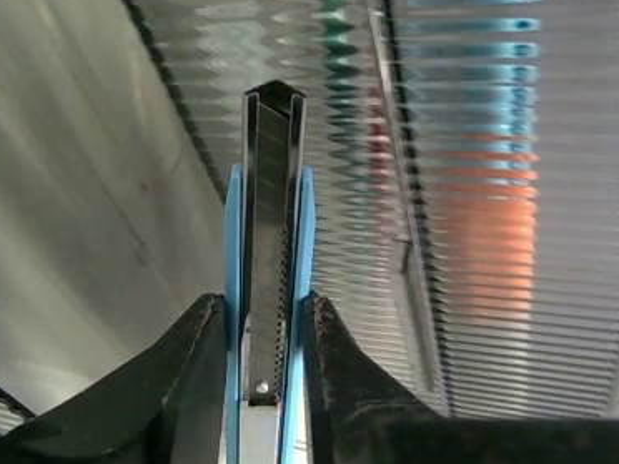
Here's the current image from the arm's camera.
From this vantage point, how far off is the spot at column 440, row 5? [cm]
10.8
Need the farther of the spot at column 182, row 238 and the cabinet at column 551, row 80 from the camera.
spot at column 182, row 238
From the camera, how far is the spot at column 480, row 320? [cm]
18.0
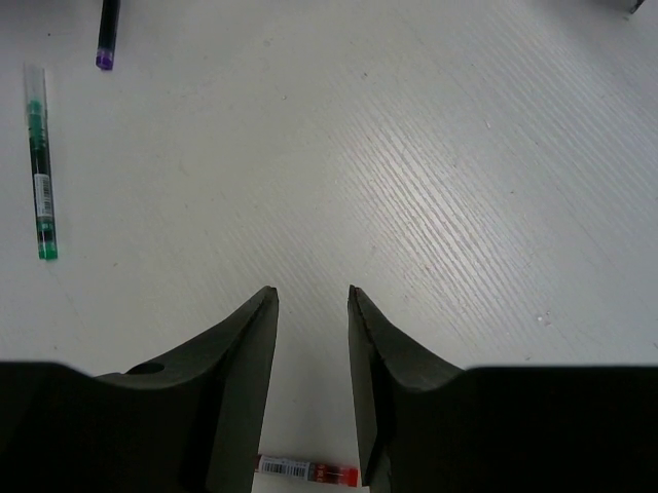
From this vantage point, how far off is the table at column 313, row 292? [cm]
24.9
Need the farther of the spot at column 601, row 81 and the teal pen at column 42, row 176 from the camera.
teal pen at column 42, row 176
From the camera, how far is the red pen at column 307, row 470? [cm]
23.3
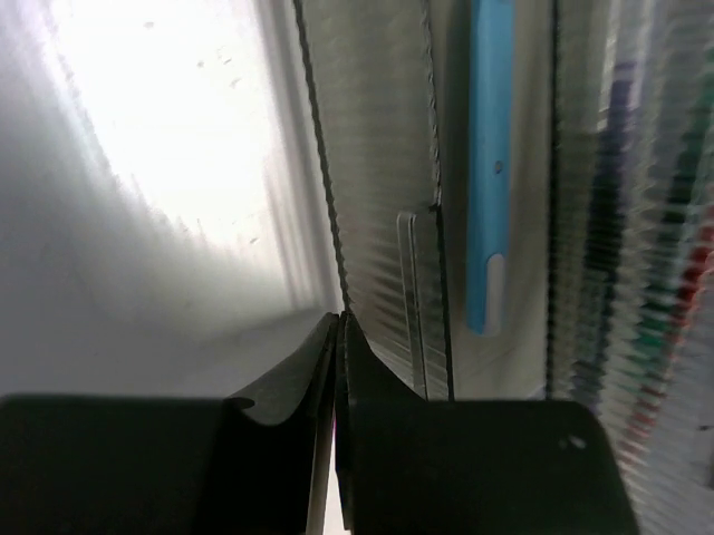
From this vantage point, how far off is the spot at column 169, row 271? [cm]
12.3
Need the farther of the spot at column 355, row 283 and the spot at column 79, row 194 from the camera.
spot at column 355, row 283
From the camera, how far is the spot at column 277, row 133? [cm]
13.1
